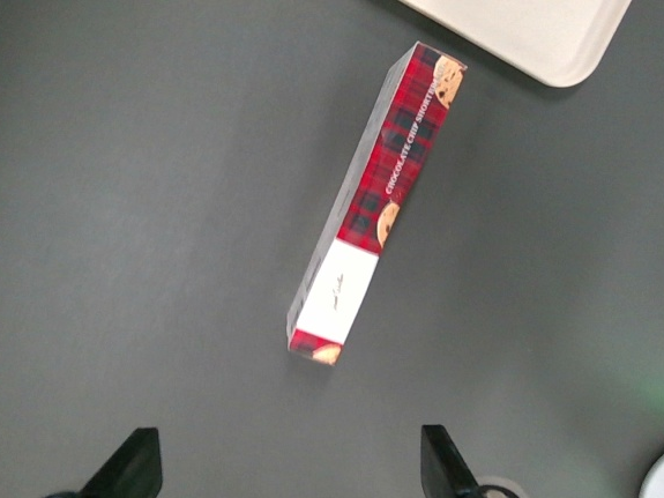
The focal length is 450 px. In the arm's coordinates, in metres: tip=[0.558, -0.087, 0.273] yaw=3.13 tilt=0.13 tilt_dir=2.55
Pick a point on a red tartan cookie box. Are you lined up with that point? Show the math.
Red tartan cookie box: at (423, 81)
Going straight down, the gripper lands at: (273, 268)
Offset right in the image ~ 0.108 m
Offset up in the image ~ 0.152 m
Image right, in the arm's axes = (cos(yaw), sin(yaw)) = (cos(3.13), sin(3.13)) = (-1.000, 0.012)
Image up, in the arm's axes = (-sin(yaw), cos(yaw)) = (-0.012, -1.000)
Move = offset right * image right + offset up * image up = 0.108 * (-1.000, 0.012) + 0.152 * (-0.012, -1.000) = (-0.110, -0.151) m
Goal = tip + move = (0.558, -0.087) + (-0.110, -0.151) = (0.448, -0.238) m
Length of the move = sqrt((-0.110)**2 + (-0.151)**2) = 0.187 m
Lined up (within 0.02 m)? 0.187 >= 0.02, so no
